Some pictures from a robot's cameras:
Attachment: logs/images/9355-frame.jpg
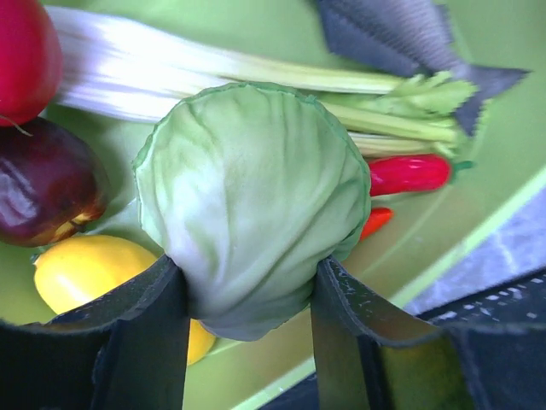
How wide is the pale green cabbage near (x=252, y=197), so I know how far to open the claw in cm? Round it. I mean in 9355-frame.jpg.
The pale green cabbage near (x=252, y=197) is roughly 7 cm across.
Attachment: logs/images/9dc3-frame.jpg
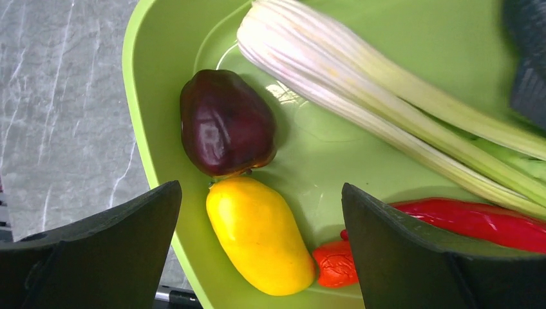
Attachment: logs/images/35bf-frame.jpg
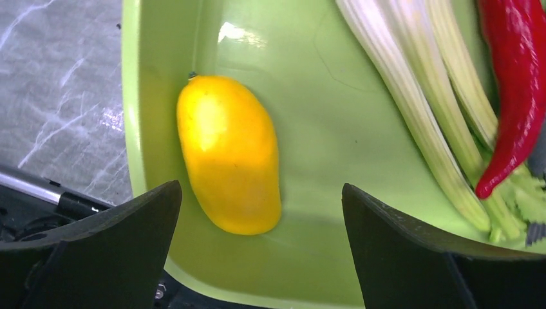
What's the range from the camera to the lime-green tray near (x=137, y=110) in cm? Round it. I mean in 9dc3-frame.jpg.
Along the camera's viewing axis, the lime-green tray near (x=137, y=110) is 18 cm out.
